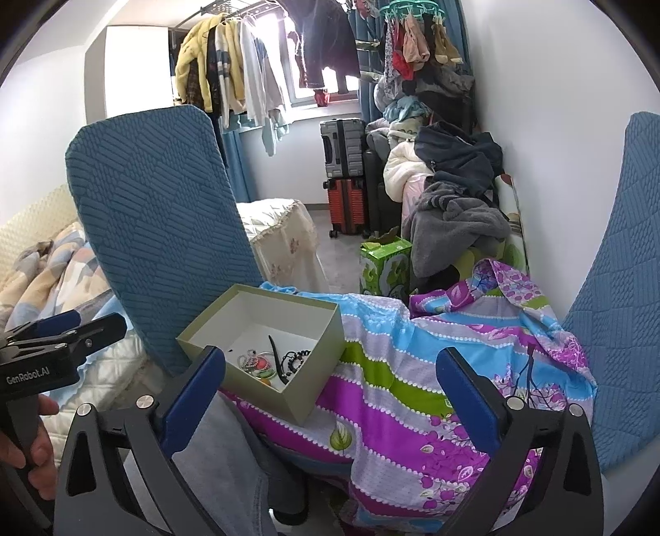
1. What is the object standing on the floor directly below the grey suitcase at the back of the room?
It is a red suitcase with black trim.
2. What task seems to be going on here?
Someone holding a gripper seems to be sorting or picking up small items, such as the cords in the open box.
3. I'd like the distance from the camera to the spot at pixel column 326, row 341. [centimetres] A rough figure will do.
Close to 37 cm.
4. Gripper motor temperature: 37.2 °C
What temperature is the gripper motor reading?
The gripper motor is reading 37.2 °C.
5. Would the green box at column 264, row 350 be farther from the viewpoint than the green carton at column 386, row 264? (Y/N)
N
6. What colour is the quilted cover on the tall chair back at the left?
Blue
